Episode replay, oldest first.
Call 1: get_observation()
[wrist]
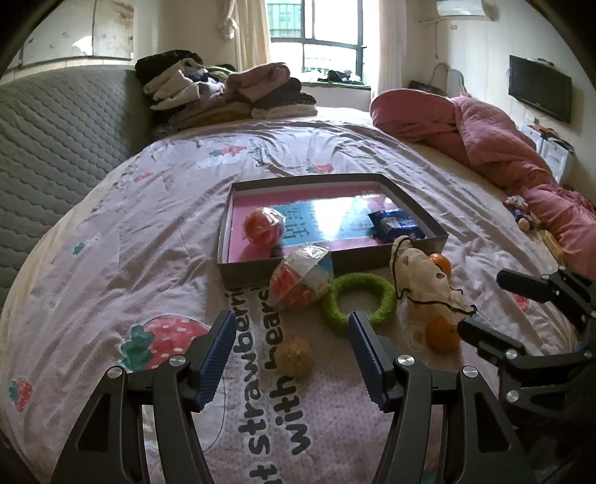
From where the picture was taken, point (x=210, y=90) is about 101.3 cm away.
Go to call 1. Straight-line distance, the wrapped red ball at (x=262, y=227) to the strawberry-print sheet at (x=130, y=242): 24.2 cm.
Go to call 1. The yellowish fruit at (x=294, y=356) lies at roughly 16.9 cm from the camera.
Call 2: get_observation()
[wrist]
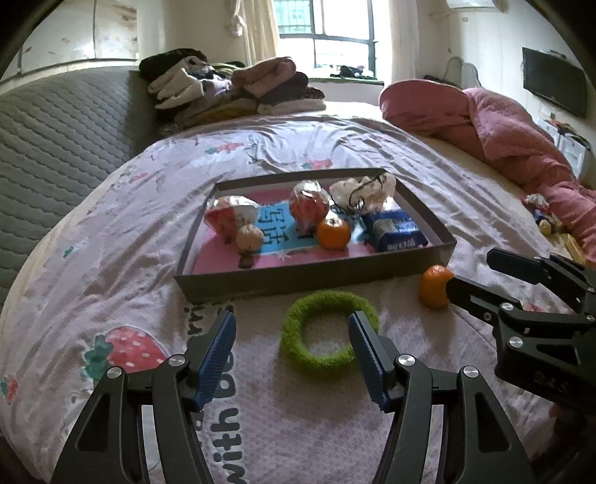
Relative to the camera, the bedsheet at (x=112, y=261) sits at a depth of 26.6 cm.
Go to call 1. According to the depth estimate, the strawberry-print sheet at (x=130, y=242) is 31.2 cm from the camera.
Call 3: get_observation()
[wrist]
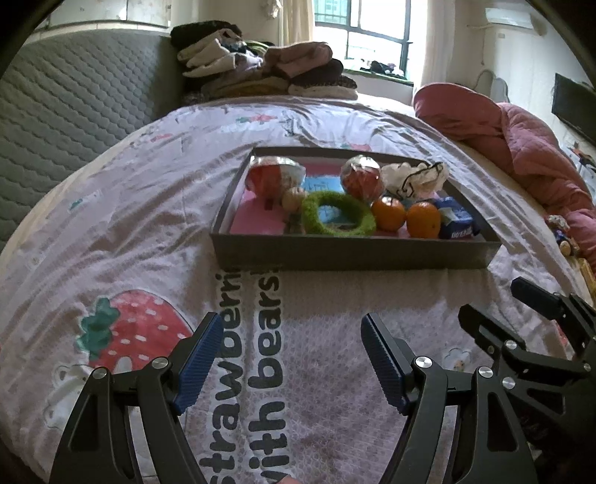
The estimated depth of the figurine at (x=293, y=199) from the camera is 22.6 cm.
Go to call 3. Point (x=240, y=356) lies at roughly 13.6 cm from the camera.
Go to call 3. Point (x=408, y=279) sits 18.4 cm from the camera.
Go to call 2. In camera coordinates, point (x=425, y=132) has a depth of 67.7 cm.
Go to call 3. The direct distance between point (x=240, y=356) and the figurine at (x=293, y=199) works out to 15.5 cm.
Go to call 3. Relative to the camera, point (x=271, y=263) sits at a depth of 19.1 cm.
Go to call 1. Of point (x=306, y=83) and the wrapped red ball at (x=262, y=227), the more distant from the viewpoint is point (x=306, y=83).
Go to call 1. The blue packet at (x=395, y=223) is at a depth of 29.5 cm.
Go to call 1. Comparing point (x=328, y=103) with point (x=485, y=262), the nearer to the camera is point (x=485, y=262).
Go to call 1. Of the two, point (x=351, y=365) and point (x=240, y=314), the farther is point (x=240, y=314).
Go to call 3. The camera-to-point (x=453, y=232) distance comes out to 21.2 cm.
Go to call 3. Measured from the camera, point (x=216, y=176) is 31.0 cm away.
